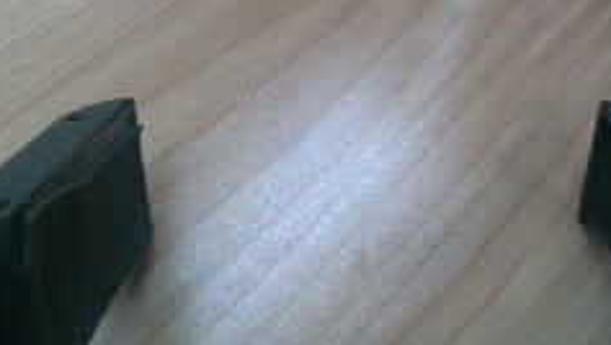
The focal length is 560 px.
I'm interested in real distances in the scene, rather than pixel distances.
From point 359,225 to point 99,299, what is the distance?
4.7 centimetres

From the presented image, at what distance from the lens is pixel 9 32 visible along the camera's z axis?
12.0cm

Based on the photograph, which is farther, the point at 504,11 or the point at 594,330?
the point at 504,11

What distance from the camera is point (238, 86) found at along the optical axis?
0.380ft

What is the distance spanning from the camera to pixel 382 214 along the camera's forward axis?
0.348 ft

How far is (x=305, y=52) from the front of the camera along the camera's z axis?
119 mm

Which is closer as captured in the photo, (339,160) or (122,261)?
(122,261)

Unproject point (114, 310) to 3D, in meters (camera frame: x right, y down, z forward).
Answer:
(-0.033, 0.024, 0.101)

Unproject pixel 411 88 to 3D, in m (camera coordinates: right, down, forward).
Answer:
(0.022, -0.018, 0.116)

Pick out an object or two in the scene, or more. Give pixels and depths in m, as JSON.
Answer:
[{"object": "table", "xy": [326, 220], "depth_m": 0.106}]

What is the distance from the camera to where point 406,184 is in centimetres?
10.8

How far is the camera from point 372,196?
0.108 metres

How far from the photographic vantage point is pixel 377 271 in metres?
0.103

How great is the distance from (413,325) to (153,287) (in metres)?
0.047

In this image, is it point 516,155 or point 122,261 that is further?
point 516,155

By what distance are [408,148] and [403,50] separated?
23 mm

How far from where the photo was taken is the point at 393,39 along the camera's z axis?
120 millimetres
